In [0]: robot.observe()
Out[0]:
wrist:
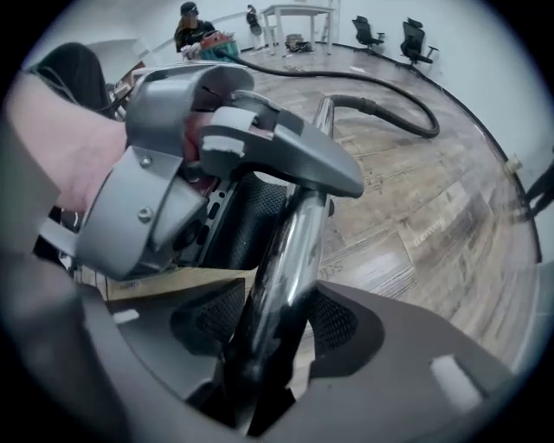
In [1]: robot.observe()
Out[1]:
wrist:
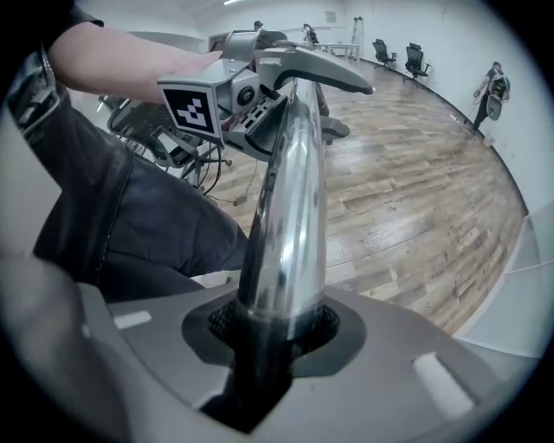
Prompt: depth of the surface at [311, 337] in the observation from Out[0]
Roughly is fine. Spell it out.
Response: nineteen centimetres

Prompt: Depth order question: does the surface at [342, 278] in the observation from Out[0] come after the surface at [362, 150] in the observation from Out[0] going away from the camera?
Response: nope

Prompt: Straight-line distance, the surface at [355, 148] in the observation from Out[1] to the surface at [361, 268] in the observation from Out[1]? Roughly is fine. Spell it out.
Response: one hundred three centimetres

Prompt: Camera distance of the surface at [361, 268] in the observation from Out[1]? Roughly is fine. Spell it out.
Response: sixty-nine centimetres

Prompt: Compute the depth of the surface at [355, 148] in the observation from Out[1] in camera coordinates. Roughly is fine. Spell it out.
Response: one hundred three centimetres

